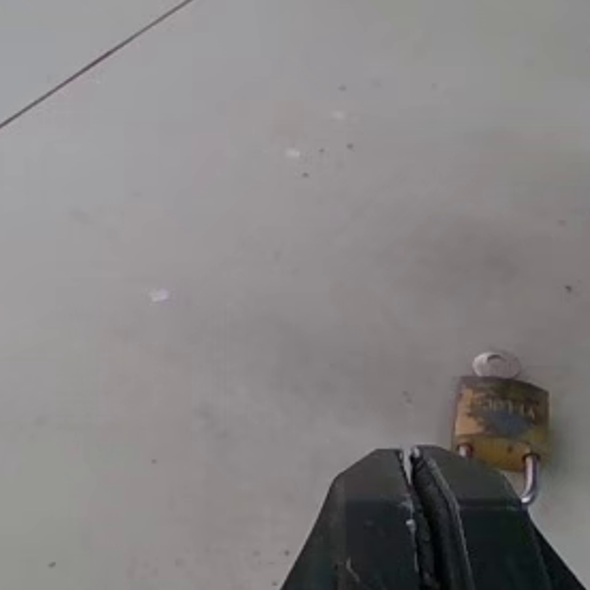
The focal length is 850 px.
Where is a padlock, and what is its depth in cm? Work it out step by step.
Position in the image: (503, 413)
Endpoints: (454, 433), (550, 444)
Size in pixels = sqrt((550 - 454)^2 + (444 - 433)^2) = 97 px
True size ≈ 2.4 cm
Depth = focal length * true size / size in pixels = 850 * 2.4 / 97 = 21.0 cm
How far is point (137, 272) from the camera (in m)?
0.254
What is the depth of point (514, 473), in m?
0.208
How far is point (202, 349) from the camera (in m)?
0.232
